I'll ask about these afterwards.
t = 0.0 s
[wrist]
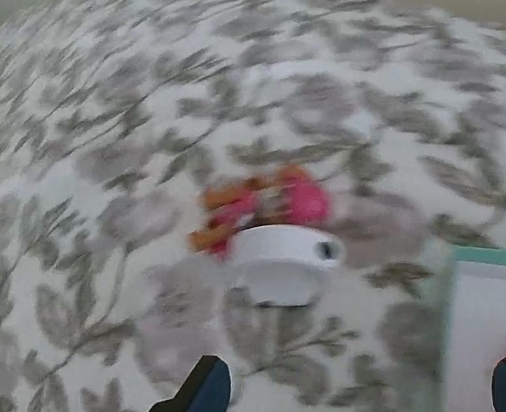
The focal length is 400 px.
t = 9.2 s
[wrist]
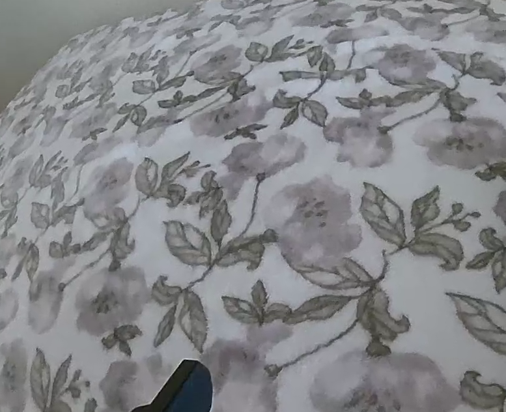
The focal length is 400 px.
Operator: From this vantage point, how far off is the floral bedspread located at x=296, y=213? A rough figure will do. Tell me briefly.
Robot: About 28cm from the camera.
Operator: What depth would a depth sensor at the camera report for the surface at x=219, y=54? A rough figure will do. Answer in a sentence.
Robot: It's roughly 46cm from the lens.
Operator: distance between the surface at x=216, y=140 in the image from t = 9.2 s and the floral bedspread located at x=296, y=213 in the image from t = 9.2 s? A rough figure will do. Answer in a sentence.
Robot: It comes to 12cm.
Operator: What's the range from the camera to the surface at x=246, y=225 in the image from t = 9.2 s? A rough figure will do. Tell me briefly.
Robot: Approximately 29cm.
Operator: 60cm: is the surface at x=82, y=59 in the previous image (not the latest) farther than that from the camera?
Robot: no
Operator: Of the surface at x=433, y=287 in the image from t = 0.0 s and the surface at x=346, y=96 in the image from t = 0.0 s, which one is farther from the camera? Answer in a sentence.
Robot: The surface at x=346, y=96 in the image from t = 0.0 s is more distant.
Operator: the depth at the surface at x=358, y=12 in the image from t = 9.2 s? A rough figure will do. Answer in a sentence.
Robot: It's 43cm away.
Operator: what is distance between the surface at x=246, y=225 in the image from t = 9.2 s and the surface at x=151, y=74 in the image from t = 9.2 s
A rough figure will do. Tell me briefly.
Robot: Approximately 30cm.
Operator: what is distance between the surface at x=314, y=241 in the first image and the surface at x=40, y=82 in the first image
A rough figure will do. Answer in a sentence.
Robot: I get 42cm.
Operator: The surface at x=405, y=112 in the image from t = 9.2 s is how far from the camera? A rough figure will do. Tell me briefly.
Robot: Somewhere near 30cm.
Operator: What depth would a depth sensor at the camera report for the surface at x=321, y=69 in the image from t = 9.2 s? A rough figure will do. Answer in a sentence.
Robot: The surface at x=321, y=69 in the image from t = 9.2 s sits about 37cm away.
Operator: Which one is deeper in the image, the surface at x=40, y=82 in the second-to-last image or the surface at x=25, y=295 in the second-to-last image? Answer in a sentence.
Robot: The surface at x=40, y=82 in the second-to-last image is farther.
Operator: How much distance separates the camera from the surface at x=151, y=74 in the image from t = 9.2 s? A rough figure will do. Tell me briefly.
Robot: 49cm, roughly.
